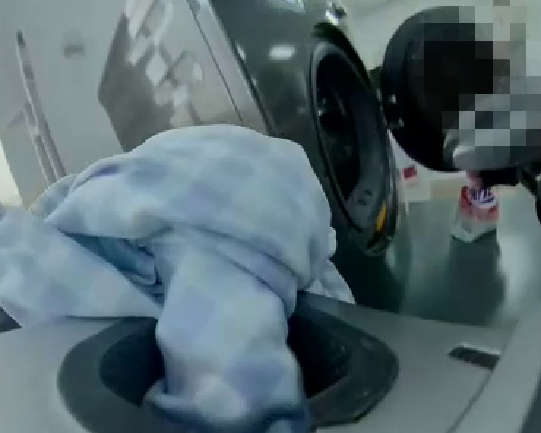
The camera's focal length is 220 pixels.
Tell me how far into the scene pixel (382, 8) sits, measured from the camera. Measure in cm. 364.5
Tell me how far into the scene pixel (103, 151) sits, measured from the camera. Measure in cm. 64.7
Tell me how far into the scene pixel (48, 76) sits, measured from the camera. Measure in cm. 44.4
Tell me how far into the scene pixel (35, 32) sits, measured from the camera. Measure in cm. 35.3
